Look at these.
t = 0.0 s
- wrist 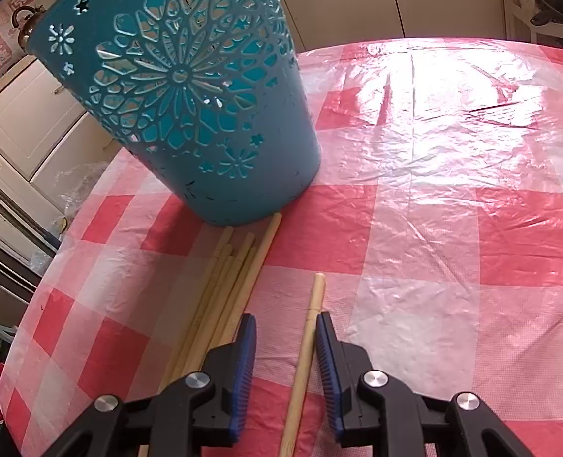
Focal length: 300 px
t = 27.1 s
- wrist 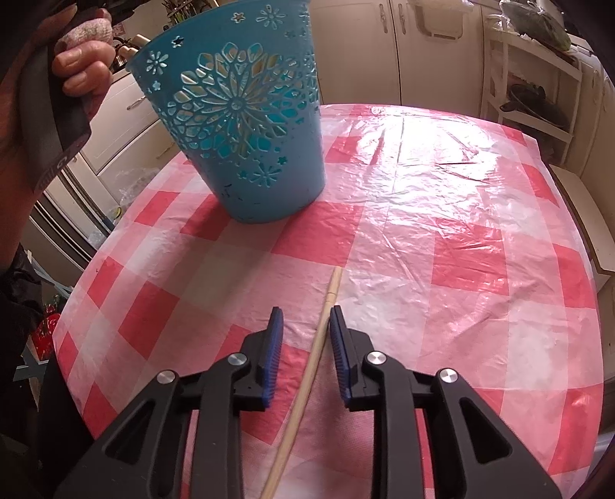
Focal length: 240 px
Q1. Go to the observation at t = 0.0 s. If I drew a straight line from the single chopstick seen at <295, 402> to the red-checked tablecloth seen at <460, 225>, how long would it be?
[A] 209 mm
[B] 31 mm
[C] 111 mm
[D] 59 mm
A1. C

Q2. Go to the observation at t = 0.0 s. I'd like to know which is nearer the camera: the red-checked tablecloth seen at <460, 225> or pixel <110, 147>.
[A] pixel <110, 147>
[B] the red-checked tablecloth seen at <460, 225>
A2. B

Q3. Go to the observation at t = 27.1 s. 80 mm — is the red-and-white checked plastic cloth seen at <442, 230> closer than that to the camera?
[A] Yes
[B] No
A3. B

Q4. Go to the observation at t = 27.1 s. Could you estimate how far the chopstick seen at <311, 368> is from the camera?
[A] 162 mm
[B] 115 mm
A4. B

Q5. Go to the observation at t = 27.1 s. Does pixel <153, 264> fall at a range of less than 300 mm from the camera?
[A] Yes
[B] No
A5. A

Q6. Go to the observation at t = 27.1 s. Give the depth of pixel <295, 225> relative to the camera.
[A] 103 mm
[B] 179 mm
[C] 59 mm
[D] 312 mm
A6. B

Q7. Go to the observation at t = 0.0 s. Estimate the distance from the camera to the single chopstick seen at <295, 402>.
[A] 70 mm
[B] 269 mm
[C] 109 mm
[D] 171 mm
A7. C

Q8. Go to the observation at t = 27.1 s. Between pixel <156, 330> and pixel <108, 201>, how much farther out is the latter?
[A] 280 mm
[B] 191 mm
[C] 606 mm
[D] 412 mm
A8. C

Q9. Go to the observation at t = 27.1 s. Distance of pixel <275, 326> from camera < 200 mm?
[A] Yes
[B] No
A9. A

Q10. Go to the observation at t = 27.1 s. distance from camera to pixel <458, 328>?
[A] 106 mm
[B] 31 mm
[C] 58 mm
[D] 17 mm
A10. A

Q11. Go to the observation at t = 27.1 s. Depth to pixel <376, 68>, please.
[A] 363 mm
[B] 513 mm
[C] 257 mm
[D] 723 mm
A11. D

